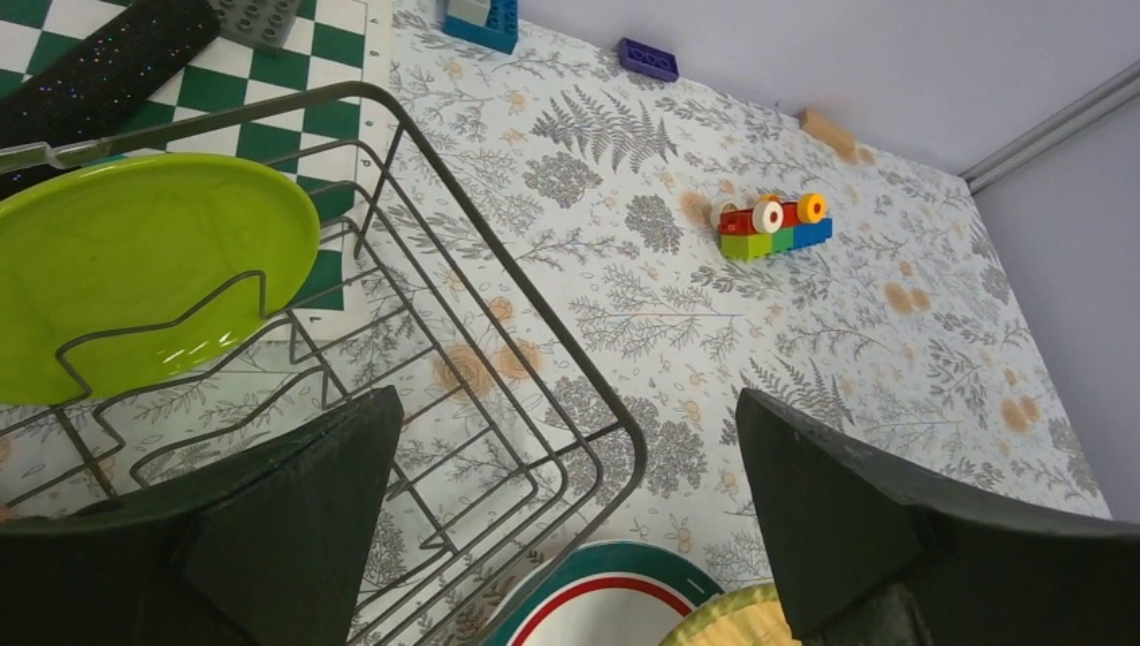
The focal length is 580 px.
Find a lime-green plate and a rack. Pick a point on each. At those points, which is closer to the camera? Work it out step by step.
Lime-green plate: at (128, 236), depth: about 21.9 cm
Rack: at (453, 559), depth: about 31.6 cm
Compare the depths: 21.9 < 31.6
Closer: lime-green plate
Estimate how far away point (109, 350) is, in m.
0.25
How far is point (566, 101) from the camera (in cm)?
52.8
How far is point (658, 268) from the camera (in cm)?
49.1
